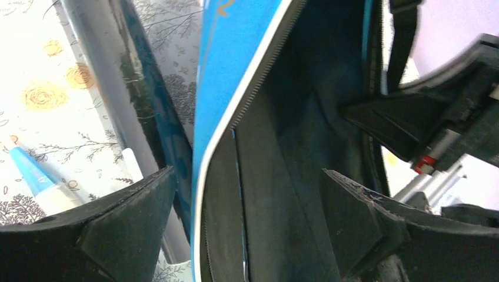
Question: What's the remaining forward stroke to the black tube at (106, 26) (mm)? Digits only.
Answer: 159

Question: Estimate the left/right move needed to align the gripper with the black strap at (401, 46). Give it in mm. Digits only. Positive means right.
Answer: 130

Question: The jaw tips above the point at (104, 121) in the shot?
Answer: no

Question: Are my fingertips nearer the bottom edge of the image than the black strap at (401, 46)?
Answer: yes

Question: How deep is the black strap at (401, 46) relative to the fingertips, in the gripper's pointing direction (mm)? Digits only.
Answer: 120

